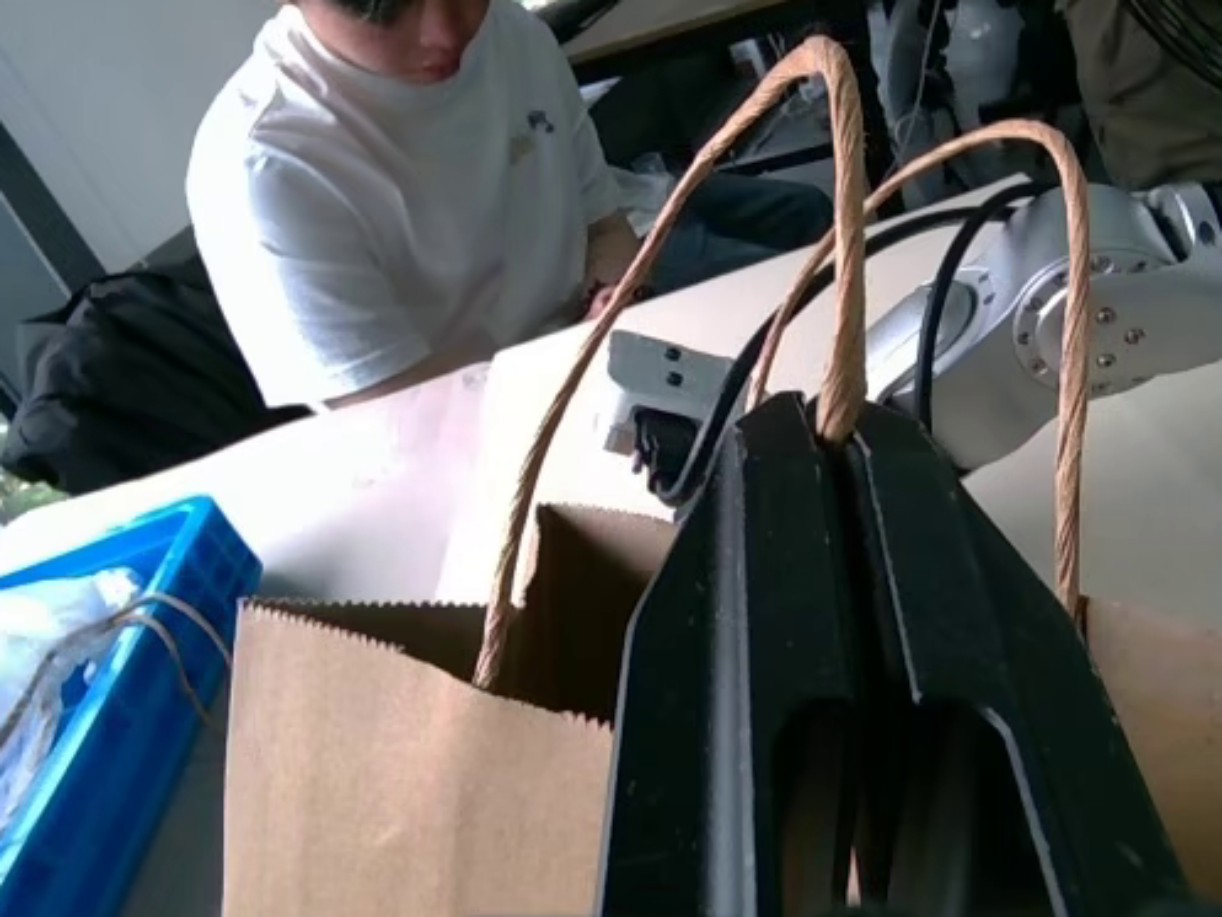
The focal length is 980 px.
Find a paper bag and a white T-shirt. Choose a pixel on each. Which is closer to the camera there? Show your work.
Paper bag: pixel (409, 805), depth ≈ 13.8 cm
White T-shirt: pixel (387, 224), depth ≈ 87.4 cm
Compare the depths: 13.8 < 87.4
Closer to the camera: paper bag
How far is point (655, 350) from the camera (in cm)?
30.1
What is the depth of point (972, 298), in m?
0.29
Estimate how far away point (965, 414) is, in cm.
29.4
